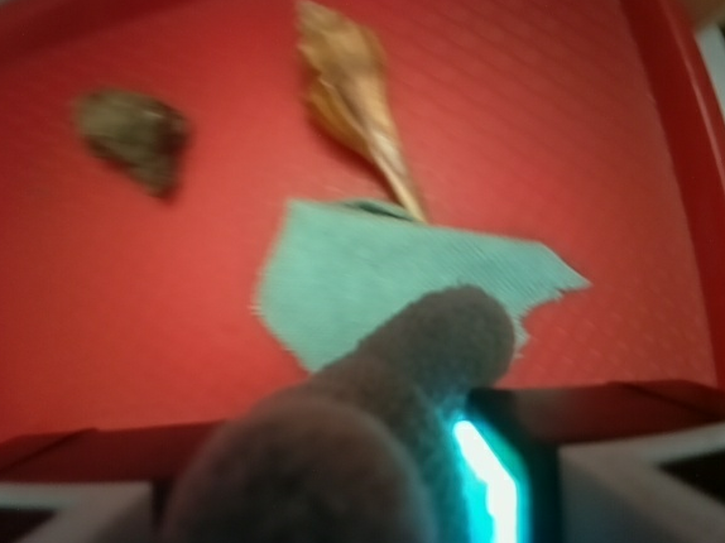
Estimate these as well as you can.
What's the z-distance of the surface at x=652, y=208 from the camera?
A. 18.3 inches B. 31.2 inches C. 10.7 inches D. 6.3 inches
D
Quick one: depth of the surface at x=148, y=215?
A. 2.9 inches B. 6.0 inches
B
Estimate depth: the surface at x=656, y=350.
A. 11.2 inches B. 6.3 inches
B
